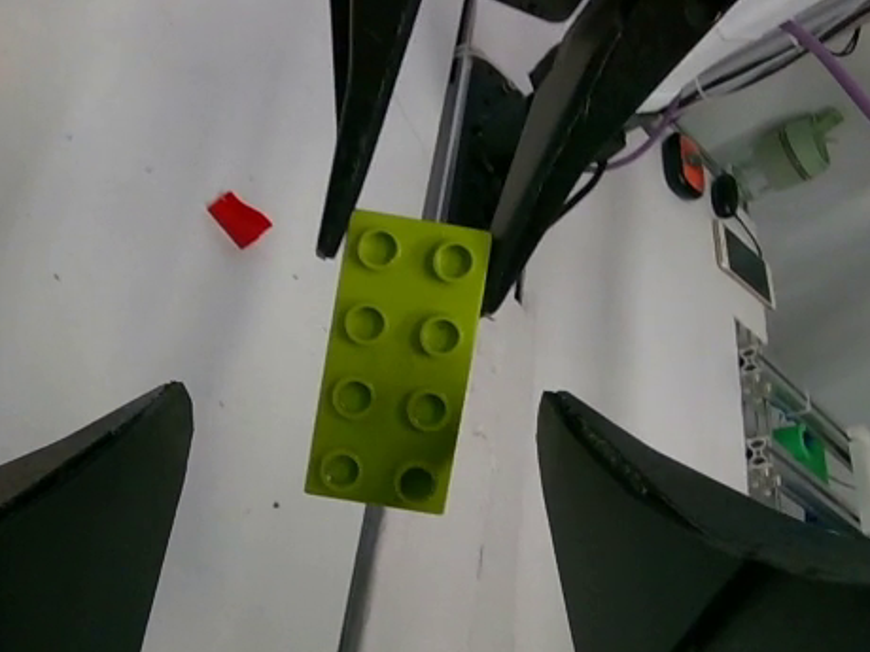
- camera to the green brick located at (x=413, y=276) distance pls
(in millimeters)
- 156 millimeters
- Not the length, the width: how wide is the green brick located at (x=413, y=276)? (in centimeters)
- 3.0 centimeters
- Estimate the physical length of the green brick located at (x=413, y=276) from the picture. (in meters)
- 0.061 meters
